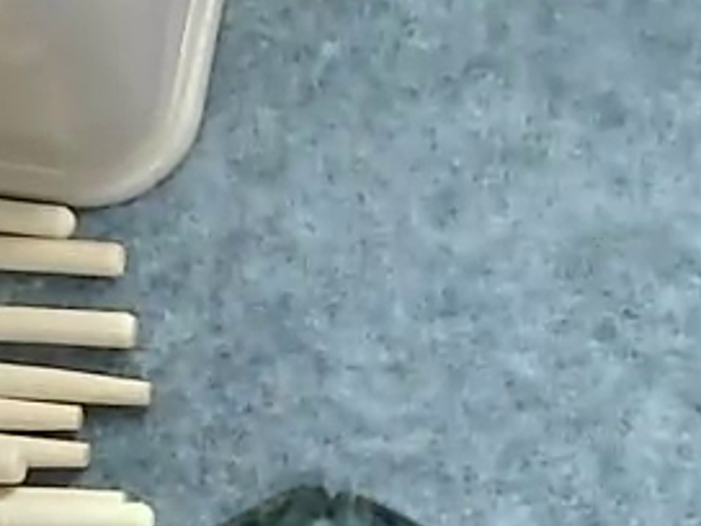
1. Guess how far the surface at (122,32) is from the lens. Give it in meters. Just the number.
0.17
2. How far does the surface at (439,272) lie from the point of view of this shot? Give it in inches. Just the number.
7
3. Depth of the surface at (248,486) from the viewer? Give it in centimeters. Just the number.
18
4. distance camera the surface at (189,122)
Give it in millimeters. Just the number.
196
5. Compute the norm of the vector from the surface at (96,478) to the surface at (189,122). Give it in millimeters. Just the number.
60
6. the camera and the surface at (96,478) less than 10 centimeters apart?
No.
